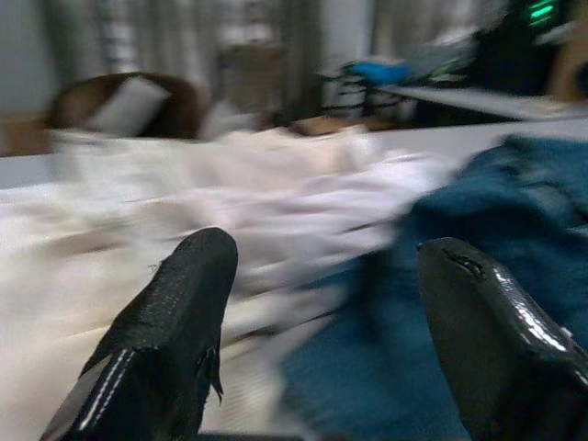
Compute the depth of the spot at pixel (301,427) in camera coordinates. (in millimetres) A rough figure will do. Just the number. 200
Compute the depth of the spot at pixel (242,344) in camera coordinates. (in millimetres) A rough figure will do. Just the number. 234
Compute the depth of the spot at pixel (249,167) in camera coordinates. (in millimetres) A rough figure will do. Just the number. 419
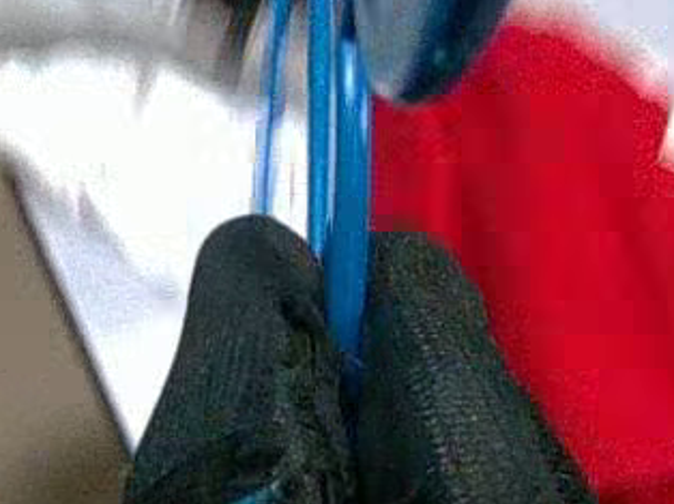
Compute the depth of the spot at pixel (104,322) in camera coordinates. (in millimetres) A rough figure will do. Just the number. 314
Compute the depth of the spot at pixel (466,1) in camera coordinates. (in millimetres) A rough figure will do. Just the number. 54
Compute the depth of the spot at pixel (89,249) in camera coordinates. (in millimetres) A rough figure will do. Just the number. 340
